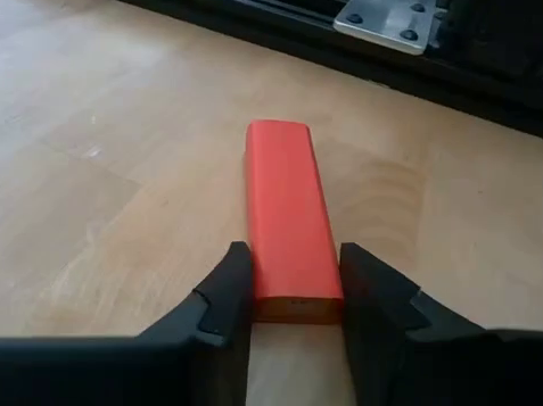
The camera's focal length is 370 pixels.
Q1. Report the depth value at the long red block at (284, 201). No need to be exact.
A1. 11 cm.

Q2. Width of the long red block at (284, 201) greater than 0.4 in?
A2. Yep.

